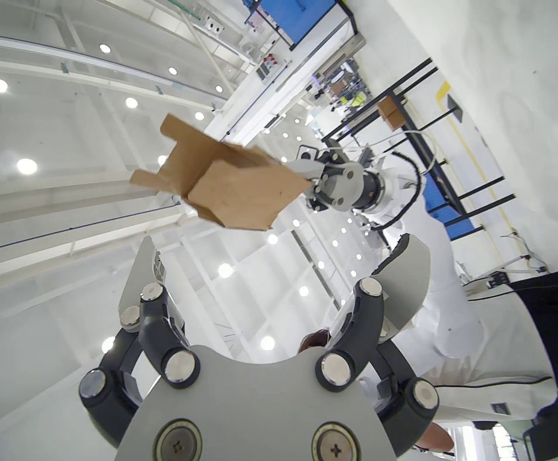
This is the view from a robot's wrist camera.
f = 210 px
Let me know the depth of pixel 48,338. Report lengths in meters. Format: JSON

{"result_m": 2.52}

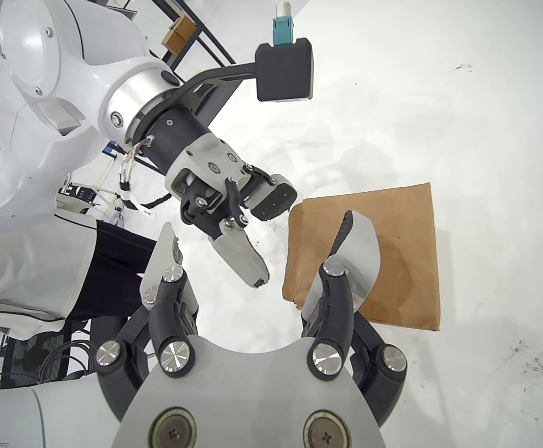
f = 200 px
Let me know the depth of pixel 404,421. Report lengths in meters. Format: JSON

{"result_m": 0.14}

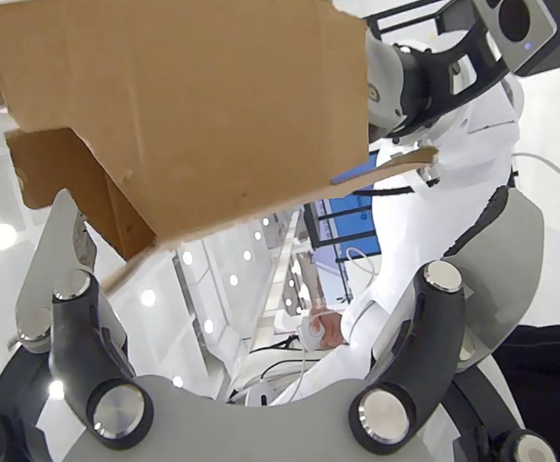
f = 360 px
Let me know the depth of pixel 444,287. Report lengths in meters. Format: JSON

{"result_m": 0.09}

